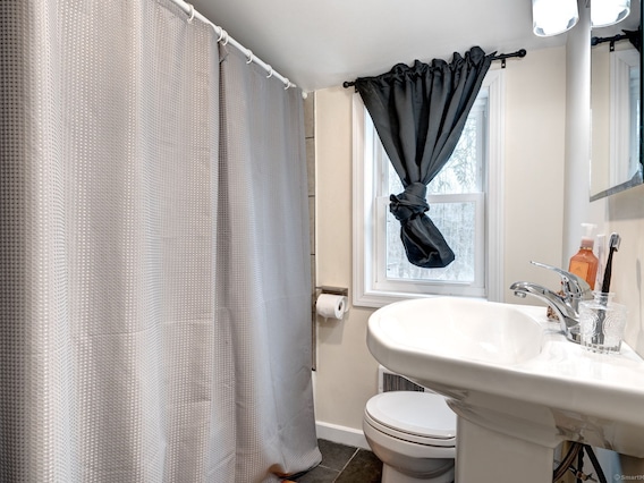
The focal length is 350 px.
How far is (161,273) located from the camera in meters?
1.10

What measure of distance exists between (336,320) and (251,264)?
30.2 inches

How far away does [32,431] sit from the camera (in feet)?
2.37

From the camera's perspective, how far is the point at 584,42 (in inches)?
46.1

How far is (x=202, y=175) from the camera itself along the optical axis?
122 centimetres

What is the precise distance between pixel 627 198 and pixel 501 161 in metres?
0.89

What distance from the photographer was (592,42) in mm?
969

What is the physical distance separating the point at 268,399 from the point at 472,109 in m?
1.74

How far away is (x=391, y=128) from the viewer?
1795mm

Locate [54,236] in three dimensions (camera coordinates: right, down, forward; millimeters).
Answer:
(-598, -11, 788)

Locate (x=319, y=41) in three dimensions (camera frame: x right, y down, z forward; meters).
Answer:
(-0.01, -0.91, 1.59)

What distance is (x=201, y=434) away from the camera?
1.15 metres

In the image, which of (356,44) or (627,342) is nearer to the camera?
(627,342)

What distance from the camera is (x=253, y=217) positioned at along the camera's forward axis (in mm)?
1451

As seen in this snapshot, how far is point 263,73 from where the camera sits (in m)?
1.60

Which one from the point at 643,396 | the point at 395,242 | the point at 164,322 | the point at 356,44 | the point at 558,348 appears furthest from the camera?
the point at 395,242

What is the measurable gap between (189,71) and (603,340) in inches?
54.4

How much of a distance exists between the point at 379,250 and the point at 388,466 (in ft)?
3.38

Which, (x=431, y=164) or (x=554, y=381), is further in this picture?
(x=431, y=164)

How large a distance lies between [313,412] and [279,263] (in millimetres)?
854

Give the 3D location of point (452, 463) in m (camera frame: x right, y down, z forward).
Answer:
(0.50, 0.85, 1.33)

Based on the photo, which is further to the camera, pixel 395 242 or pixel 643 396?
pixel 395 242

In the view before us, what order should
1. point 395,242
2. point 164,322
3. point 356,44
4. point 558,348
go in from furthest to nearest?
point 395,242, point 356,44, point 164,322, point 558,348
